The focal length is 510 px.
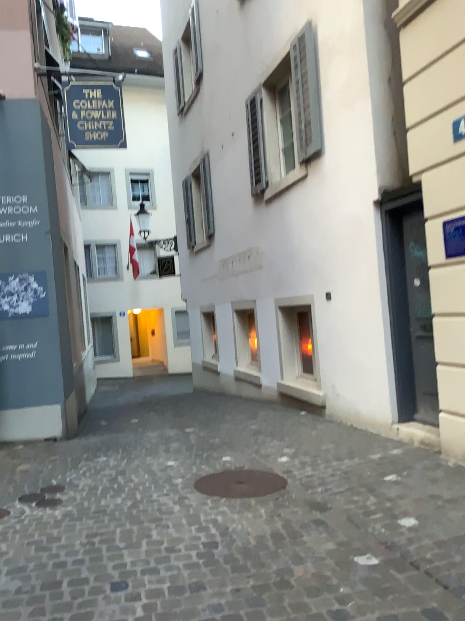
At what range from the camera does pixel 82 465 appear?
4.35m

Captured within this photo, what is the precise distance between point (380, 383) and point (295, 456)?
3.59ft

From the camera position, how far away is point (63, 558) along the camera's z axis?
263 centimetres

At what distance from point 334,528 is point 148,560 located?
1.05 meters

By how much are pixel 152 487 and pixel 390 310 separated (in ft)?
8.56

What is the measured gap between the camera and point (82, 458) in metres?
4.61

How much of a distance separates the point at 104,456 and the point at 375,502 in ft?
8.31

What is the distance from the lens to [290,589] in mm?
2295

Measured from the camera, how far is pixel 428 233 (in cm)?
401

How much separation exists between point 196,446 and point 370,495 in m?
2.06

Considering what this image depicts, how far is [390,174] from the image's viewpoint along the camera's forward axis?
452 centimetres

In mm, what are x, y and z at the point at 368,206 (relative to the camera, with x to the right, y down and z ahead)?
(1287, -917, 4832)

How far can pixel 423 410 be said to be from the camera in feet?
15.0

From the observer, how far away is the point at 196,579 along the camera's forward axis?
2396 mm

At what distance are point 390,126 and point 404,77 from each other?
0.39 metres

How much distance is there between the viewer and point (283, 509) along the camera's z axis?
10.6 ft

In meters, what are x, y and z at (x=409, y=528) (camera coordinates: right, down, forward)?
(0.98, 1.24, 2.82)

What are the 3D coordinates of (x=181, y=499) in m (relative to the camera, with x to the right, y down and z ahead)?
(-0.33, 1.31, 3.44)
